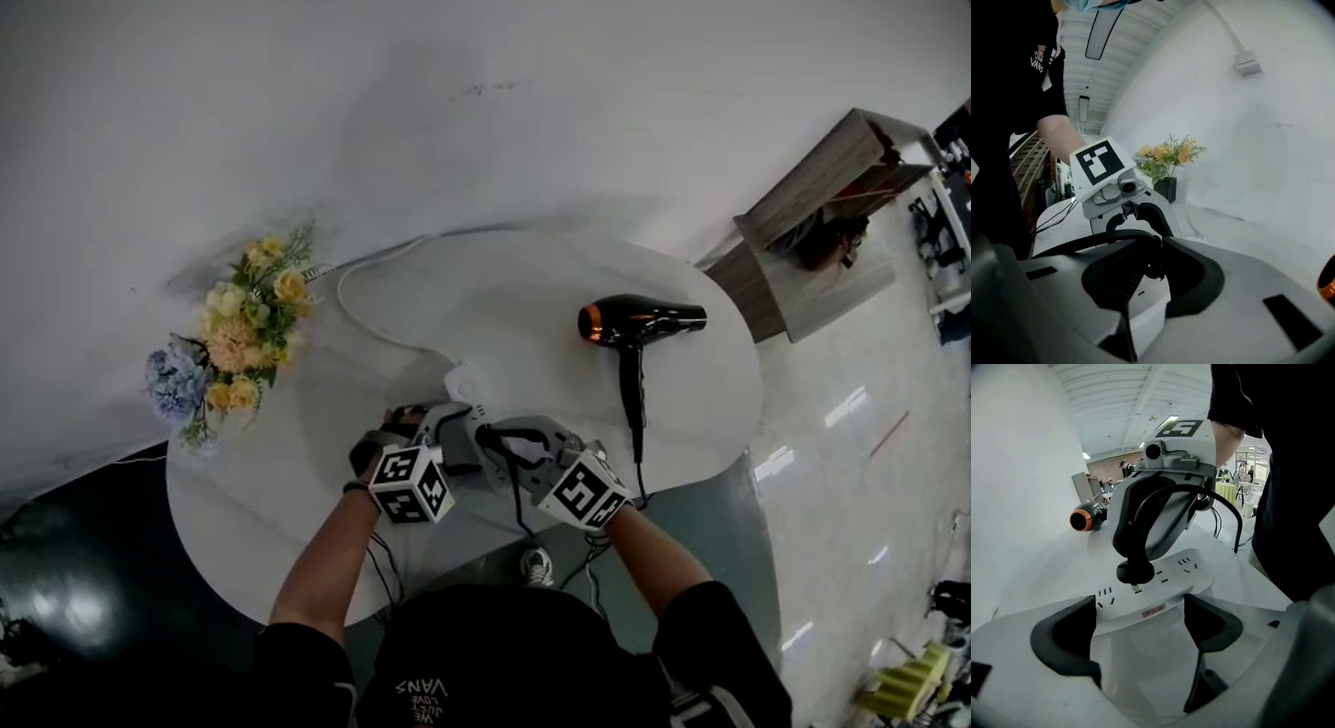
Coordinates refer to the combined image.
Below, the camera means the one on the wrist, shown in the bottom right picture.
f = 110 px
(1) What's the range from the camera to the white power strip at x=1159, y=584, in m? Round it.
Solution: 0.12
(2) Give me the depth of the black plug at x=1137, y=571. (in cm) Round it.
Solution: 10
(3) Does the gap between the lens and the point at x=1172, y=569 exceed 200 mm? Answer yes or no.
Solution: No.
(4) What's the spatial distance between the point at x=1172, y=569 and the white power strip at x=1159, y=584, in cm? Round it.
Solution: 3
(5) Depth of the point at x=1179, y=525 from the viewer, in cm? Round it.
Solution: 10
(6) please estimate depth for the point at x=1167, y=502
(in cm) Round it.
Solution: 10
